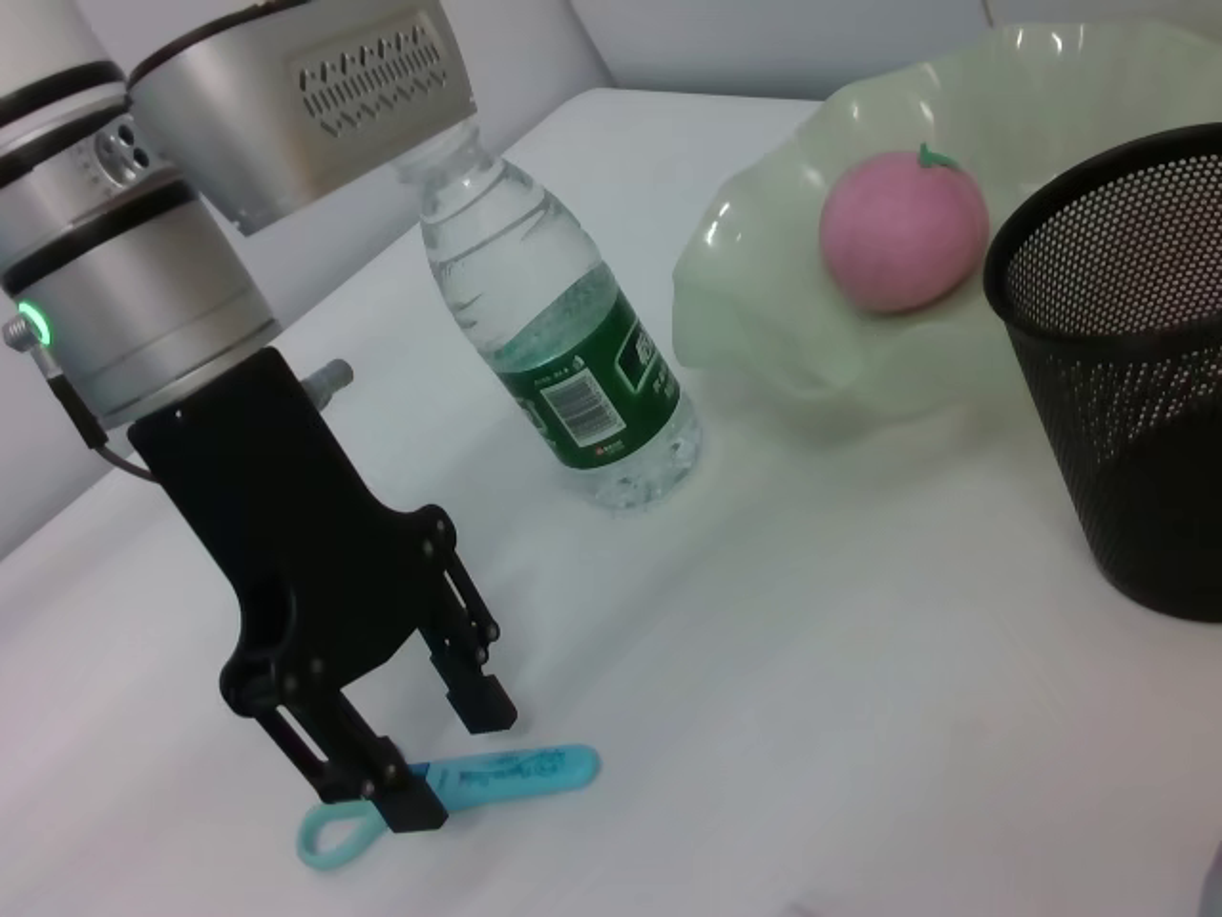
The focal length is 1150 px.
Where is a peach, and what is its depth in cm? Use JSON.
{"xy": [905, 232], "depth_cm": 44.2}
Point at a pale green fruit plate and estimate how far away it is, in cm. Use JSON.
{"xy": [774, 323], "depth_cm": 49.0}
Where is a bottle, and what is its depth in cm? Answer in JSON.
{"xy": [564, 339], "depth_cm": 42.4}
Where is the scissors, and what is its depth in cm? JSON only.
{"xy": [503, 770], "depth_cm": 39.2}
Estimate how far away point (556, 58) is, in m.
0.882
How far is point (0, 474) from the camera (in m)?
0.783
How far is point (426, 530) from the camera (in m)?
0.362
